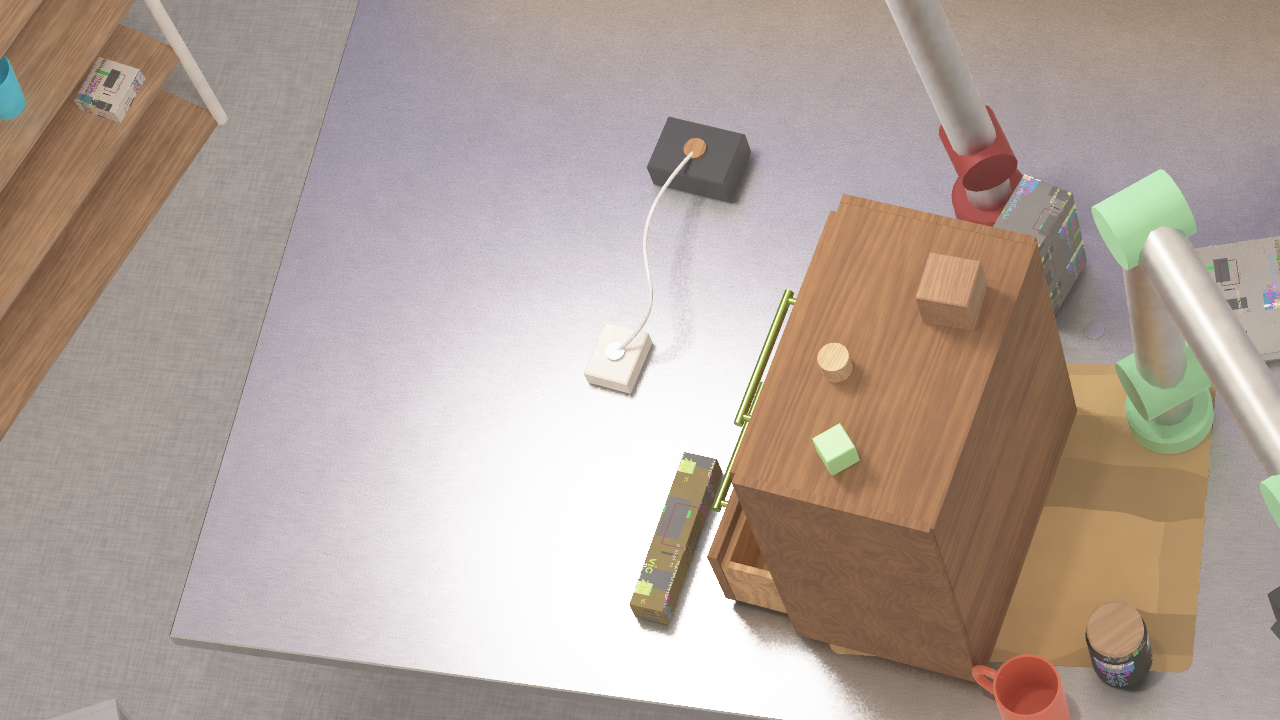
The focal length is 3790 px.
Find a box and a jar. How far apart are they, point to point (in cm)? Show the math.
Box: at (676, 538), depth ≈ 438.0 cm
Jar: at (1118, 644), depth ≈ 414.2 cm
Gap in the image plane ≈ 49.1 cm
Depth gap = 438.0 − 414.2 = 23.8 cm
Distance = √(gap in the image plane² + depth gap²) = √(49.1² + 23.8²) = 54.6 cm
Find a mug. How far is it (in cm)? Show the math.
Pixel: (1025, 688)
Opposite edges: (982, 687), (1062, 687)
Span in the image = 1062 − 982 = 80 px
True span ≈ 8.9 cm
Depth = focal length × true span / span in the image = 3790 × 8.9 / 80 = 421.6 cm
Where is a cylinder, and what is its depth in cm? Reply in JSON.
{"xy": [834, 362], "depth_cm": 399.1}
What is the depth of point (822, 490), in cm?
395.5
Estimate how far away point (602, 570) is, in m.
4.421
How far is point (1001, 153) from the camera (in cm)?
437.4
